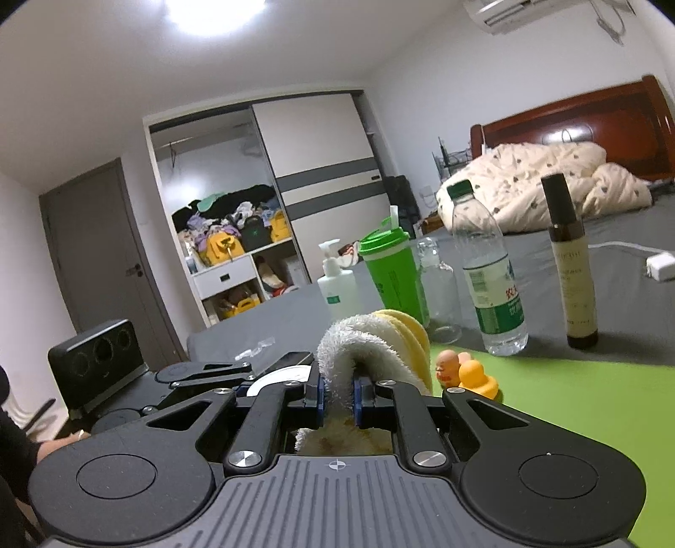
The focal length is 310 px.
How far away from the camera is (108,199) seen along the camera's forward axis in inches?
86.45

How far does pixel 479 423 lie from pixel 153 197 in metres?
2.82

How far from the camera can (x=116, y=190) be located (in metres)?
2.23

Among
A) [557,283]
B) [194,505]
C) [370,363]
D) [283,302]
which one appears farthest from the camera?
[283,302]

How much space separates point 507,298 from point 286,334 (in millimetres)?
518

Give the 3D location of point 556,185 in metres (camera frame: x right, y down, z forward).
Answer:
(0.222, -0.108, 0.251)

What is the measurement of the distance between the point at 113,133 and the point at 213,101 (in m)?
0.87

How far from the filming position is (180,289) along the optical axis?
7.897ft

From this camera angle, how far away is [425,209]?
2762 mm

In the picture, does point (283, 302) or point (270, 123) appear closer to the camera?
point (283, 302)

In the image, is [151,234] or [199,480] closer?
[199,480]

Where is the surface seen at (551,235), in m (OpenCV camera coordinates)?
(0.229, -0.061, 0.279)

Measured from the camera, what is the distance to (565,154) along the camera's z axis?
95.0cm

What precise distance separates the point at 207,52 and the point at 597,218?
2194mm

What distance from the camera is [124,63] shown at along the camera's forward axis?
1.13 m

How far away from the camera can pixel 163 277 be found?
7.898ft

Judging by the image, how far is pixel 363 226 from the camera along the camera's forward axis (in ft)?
8.88

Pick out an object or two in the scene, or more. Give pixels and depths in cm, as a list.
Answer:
- white pump bottle (337,282): 50.9 cm
